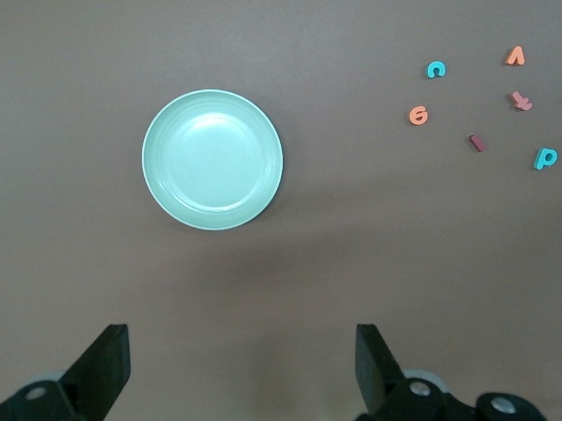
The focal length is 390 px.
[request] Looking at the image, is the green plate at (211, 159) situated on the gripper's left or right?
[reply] Left for the green plate at (211, 159).
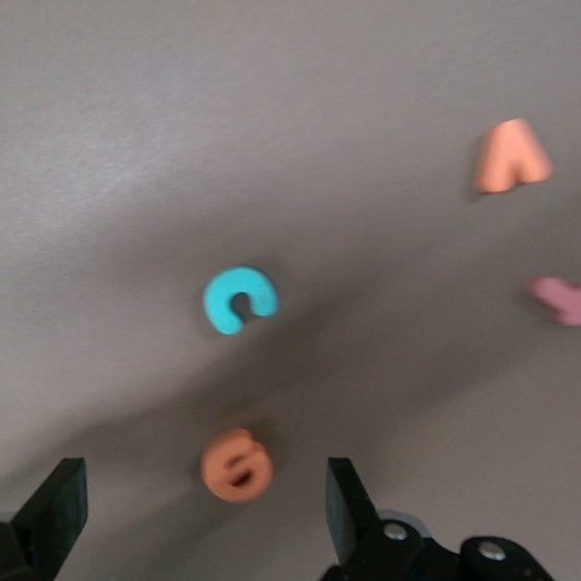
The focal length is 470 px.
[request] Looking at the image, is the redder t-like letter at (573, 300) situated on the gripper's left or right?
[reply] Right for the redder t-like letter at (573, 300).
